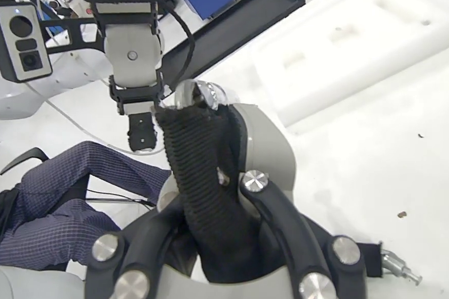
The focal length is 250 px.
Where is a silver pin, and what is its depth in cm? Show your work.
Location: (396, 262)
Opposite edges: (381, 257), (422, 279)
Apparent size = √((422 - 381)² + (279 - 257)²) = 47 px
True size ≈ 4.3 cm
Depth = focal length × true size / apparent size = 250 × 4.3 / 47 = 22.9 cm
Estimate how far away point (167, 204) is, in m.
0.09
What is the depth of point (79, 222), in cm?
76.0
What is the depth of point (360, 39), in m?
0.39
